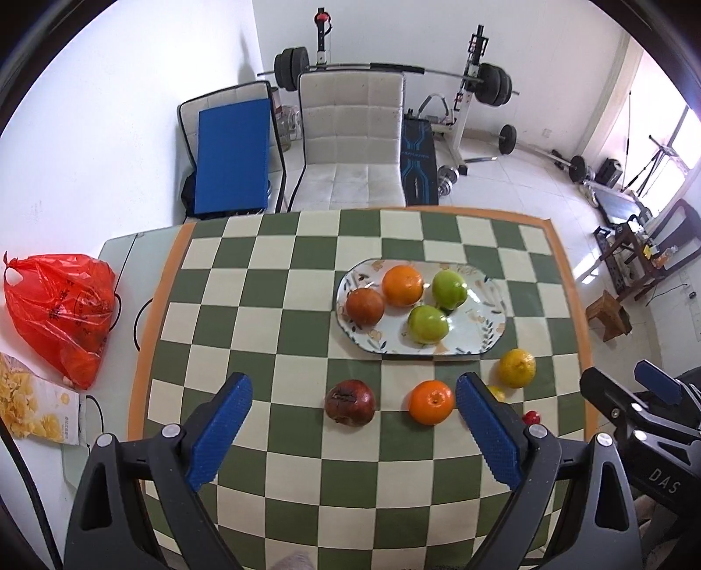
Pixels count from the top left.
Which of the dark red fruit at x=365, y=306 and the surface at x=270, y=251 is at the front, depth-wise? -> The dark red fruit at x=365, y=306
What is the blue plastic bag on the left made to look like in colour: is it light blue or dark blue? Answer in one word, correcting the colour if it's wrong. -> Red
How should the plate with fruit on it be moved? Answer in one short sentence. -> Keep it level and move it slowly so the fruit doesn't roll off.
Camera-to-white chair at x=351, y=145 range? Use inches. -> Approx. 38.3 inches
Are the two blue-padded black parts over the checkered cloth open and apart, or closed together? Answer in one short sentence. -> They are open, with a wide gap between them.
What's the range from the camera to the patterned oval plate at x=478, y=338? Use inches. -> Approx. 15.4 inches
